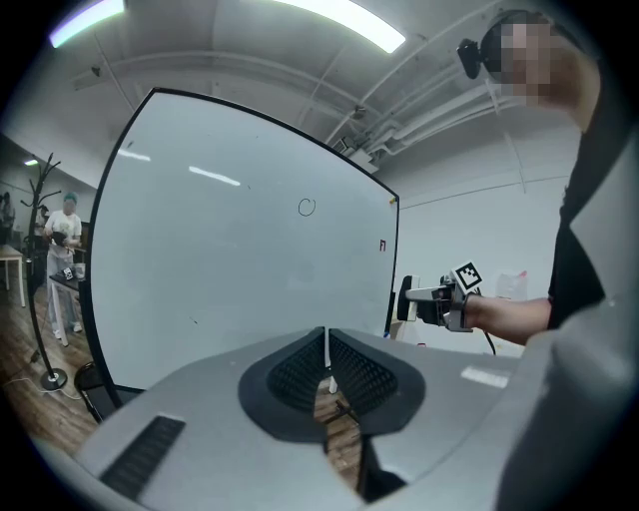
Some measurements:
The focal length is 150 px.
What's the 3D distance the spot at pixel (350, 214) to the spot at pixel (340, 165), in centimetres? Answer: Roughly 21 centimetres.
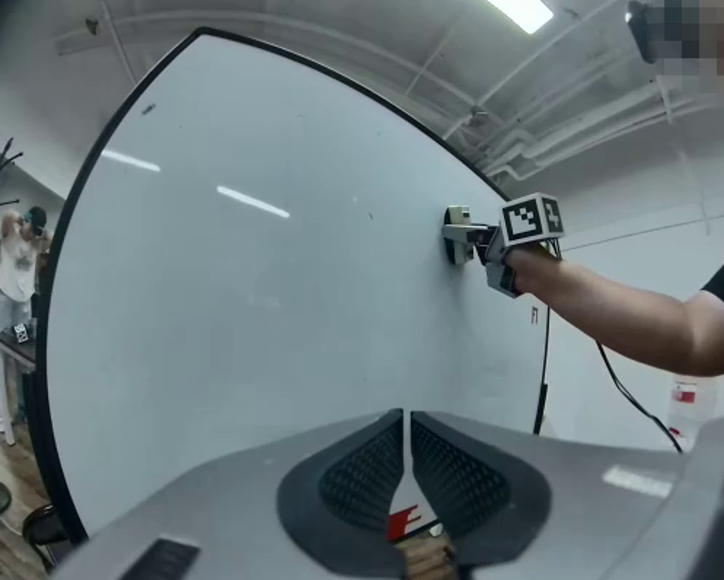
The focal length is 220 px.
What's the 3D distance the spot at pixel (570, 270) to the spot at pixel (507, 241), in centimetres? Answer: Roughly 11 centimetres.
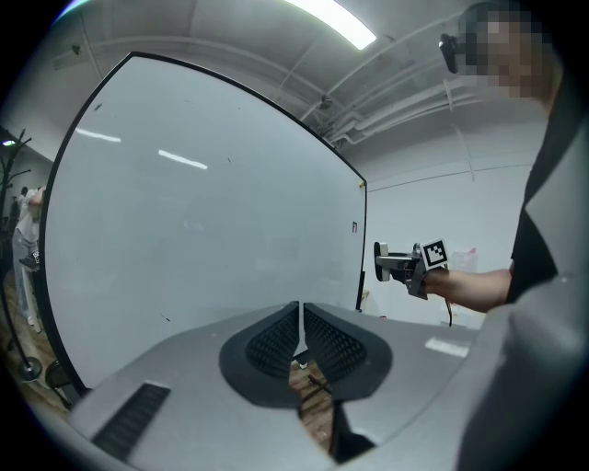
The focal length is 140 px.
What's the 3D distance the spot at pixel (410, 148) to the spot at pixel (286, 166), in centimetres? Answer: Roughly 217 centimetres.
